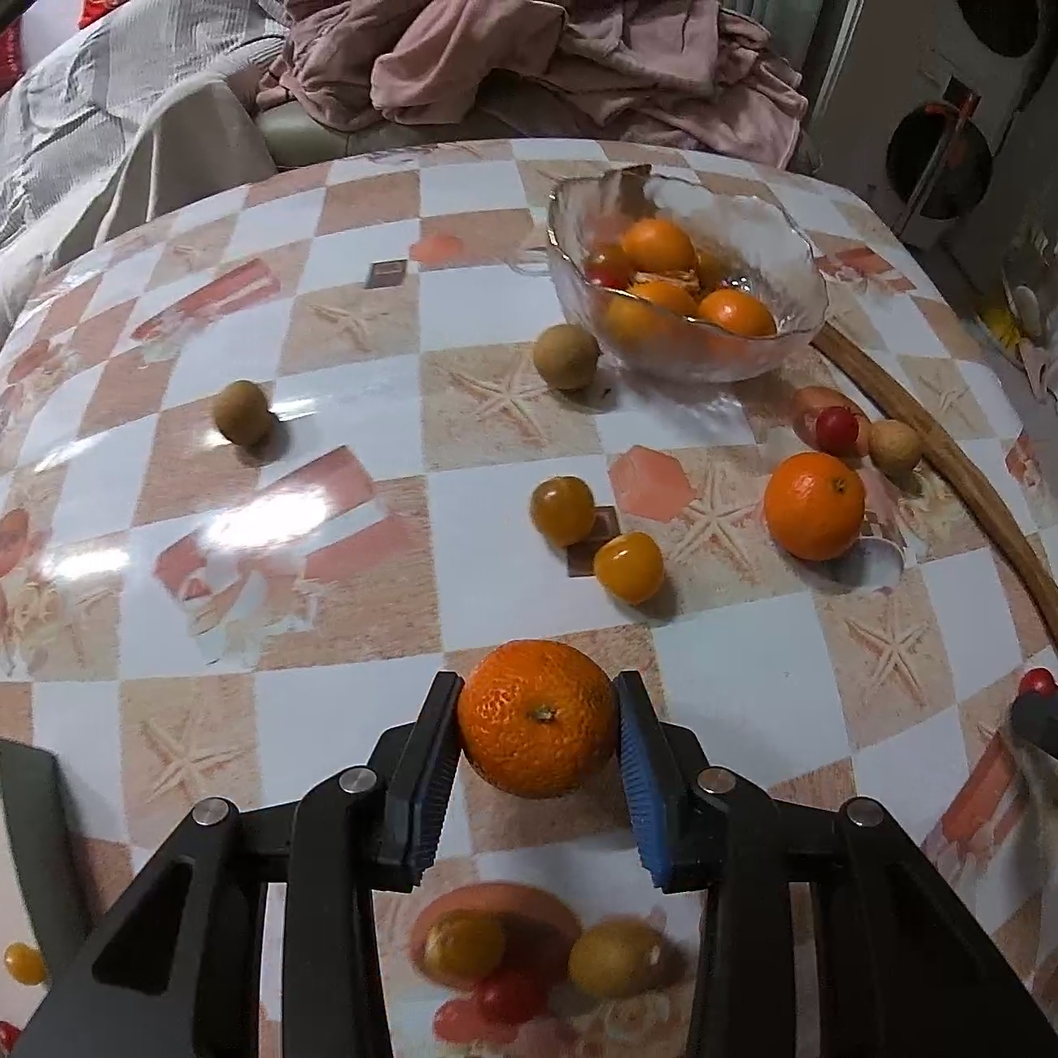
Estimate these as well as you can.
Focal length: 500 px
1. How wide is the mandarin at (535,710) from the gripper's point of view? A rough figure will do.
3cm.
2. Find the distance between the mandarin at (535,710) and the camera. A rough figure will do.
10cm.
